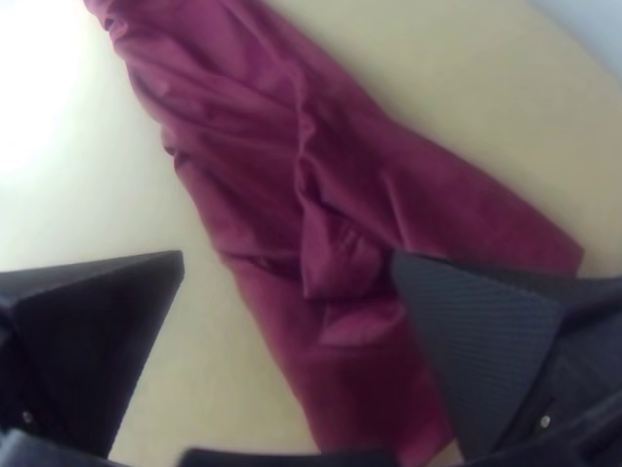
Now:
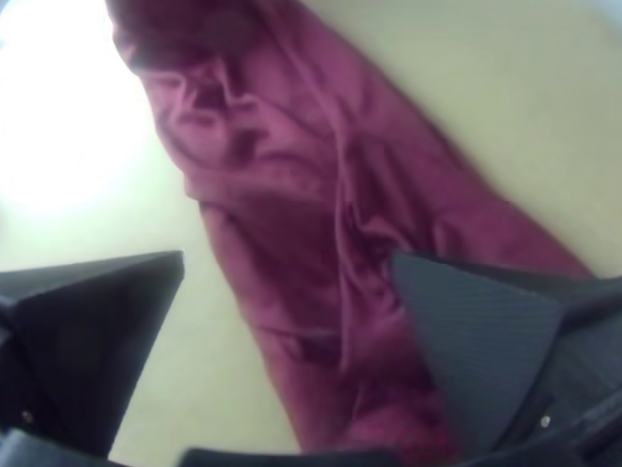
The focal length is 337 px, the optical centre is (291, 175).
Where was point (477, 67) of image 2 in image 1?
out of view
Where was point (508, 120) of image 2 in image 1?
[334, 24]
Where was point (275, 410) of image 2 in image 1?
hidden
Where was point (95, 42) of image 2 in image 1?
[44, 36]
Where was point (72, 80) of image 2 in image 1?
[28, 65]
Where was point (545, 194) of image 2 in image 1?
[369, 65]
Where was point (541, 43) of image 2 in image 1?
out of view
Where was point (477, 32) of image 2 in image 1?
out of view
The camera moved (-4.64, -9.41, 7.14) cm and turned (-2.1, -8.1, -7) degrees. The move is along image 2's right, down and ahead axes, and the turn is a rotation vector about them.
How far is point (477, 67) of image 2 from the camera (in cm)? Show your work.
Same point in image 1: out of view, so can't triangulate
Estimated depth ≈ 18.9 cm
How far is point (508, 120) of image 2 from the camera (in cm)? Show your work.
Same point in image 1: (334, 24)
Lens distortion: too large to triangulate
Estimated depth ≈ 17.4 cm
